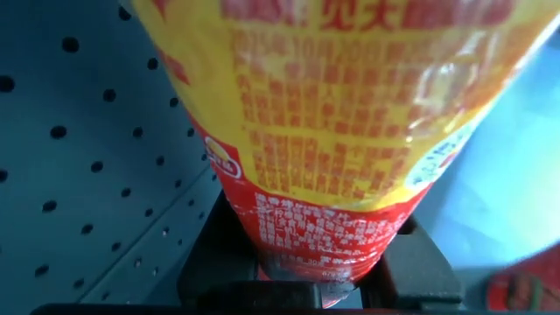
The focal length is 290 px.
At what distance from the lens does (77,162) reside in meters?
0.123

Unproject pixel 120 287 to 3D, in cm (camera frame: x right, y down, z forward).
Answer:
(-9.8, 7.7, 17.7)

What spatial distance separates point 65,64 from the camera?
103 mm

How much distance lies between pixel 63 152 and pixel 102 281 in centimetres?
8.7

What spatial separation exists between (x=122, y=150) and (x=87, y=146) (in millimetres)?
16

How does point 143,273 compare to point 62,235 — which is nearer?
point 62,235

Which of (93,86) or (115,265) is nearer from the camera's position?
(93,86)

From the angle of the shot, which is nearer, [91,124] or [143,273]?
[91,124]

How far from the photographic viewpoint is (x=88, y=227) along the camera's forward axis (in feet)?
0.471

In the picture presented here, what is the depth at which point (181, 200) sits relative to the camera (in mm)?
191

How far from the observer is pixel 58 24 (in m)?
0.097

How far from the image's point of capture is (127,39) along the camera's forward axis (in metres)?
0.117

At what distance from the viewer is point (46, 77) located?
10.1 cm

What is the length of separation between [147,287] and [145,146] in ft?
0.358

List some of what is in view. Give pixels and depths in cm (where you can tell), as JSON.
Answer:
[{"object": "tall chip can", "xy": [332, 150]}, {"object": "smooth grey shelf", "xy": [507, 175]}, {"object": "grey pegboard", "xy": [79, 150], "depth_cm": 12.1}]

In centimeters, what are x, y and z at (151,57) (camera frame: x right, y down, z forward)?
(-5.7, -4.8, 12.9)

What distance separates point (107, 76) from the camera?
11.7cm

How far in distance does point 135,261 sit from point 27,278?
0.056 meters
